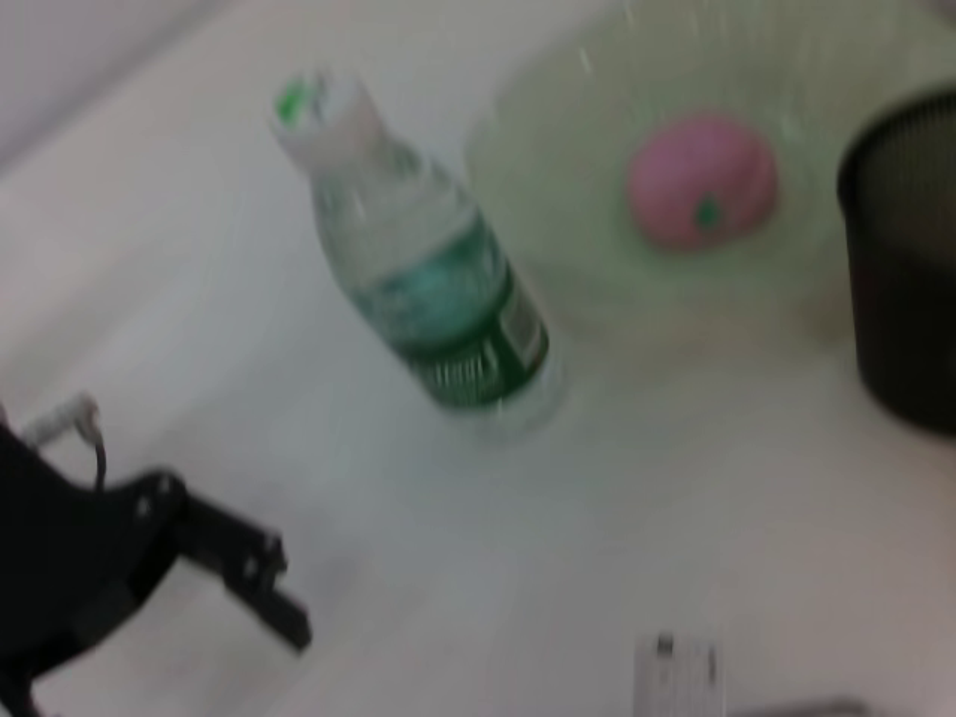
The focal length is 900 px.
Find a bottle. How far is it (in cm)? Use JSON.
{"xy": [410, 245], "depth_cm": 29.2}
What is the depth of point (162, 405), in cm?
45.8
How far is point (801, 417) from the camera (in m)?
0.336
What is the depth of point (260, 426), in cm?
42.7
